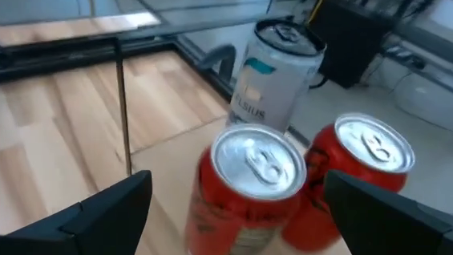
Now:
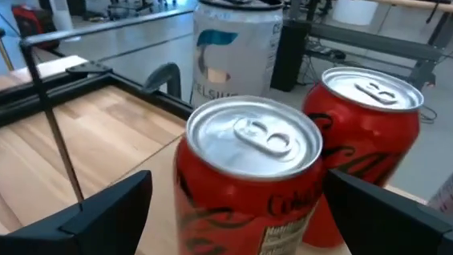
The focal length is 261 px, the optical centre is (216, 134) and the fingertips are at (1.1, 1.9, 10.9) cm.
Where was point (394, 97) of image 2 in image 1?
[389, 156]
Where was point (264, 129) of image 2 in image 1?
[267, 160]
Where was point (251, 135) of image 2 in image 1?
[255, 162]
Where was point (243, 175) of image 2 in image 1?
[237, 189]
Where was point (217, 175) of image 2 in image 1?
[220, 182]
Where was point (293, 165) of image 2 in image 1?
[274, 194]
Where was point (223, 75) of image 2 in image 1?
[258, 96]
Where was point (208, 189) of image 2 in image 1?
[212, 188]
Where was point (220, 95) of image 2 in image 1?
[251, 109]
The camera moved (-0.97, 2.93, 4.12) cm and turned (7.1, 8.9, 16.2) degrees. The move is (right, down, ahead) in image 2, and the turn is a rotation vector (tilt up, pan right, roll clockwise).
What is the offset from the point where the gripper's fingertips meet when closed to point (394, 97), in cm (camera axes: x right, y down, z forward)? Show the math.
In image 1: (389, 156)
Lens distortion: small
Corrected for the turn = (389, 156) rotated by (-7.1, -8.9, -16.2) degrees = (341, 145)
Parallax in x = 341 − 394 = -53 px
Pixels from centre = 341 − 216 = 125 px
Depth = (focal length × move right − pixels from centre × move ahead) / parallax = (261 × (-0.97) − 125 × 4.12) / (-53) = (-253.17 − 515) / (-53) = -768.17 / (-53) = 14.5 cm
Right of the camera = (x − centre x) × depth / focal length = (394 − 216) × 14.5 / 261 = 9.9 cm
Down from the camera = (y − centre y) × depth / focal length = (97 − 134) × 14.5 / 261 = -2.1 cm
Offset = (right, down, depth) − fingertips = (9.9, -2.1, 14.5) − (1.1, 1.9, 10.9) = (8.8, -4.0, 3.6) cm
Between the fingers? no
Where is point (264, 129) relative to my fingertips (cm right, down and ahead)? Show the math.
In image 1: (267, 160)
Lens distortion: small
Corrected for the turn = (267, 160) rotated by (-7.1, -8.9, -16.2) degrees = (237, 182)
Parallax in y = 182 − 129 = 53 px
Pixels from centre = 182 − 134 = 48 px
Depth = (focal length × move down − pixels from centre × move ahead) / parallax = (261 × 2.93 − 48 × 4.12) / 53 = (764.73 − 197.76) / 53 = 566.97 / 53 = 10.7 cm
Right of the camera = (x − centre x) × depth / focal length = (264 − 216) × 10.7 / 261 = 2.0 cm
Down from the camera = (y − centre y) × depth / focal length = (129 − 134) × 10.7 / 261 = -0.2 cm
Offset = (right, down, depth) − fingertips = (2.0, -0.2, 10.7) − (1.1, 1.9, 10.9) = (0.9, -2.1, -0.2) cm
Between the fingers? no
